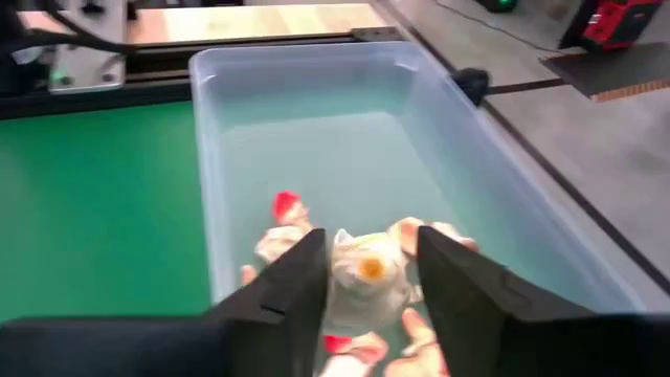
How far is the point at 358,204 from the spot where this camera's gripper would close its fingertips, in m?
0.167

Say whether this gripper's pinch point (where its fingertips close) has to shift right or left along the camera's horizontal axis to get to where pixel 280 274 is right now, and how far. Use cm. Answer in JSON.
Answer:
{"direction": "left", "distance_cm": 2.2}

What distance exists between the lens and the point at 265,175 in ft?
0.924

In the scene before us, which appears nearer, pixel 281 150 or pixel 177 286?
pixel 177 286

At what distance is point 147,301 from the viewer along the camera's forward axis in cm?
20.9

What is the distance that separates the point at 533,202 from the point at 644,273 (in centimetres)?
160.3

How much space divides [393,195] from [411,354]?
12.5 cm

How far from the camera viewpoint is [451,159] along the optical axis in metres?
0.270

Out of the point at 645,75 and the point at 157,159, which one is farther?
the point at 645,75

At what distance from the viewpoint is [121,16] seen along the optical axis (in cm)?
34.7

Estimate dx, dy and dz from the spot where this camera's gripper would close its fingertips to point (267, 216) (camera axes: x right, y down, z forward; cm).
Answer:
(-6.1, 0.1, 15.1)

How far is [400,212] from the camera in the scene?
276 millimetres

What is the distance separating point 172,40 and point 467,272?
399 mm

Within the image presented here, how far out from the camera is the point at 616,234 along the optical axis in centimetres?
144.6

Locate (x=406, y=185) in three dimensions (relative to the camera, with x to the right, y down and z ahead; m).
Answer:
(0.062, -0.004, 0.292)

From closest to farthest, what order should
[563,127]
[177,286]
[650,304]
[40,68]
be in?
[177,286], [40,68], [650,304], [563,127]

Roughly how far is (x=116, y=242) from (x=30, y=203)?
0.073 meters

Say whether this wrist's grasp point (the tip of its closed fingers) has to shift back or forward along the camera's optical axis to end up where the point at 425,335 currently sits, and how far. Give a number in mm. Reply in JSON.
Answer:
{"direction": "forward", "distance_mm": 95}

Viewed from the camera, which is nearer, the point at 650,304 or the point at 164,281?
the point at 164,281

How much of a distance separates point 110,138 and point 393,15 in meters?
2.549

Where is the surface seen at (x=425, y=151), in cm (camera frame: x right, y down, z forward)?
(8.0, -3.4, 29.8)

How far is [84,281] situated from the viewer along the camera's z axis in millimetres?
211

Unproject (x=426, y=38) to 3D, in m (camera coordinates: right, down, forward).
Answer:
(0.618, -1.018, 2.279)

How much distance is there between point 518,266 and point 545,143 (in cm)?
187.9

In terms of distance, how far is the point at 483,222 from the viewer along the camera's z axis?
0.247 metres

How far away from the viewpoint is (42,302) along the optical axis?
0.660 feet

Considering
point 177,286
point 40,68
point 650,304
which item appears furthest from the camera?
point 650,304
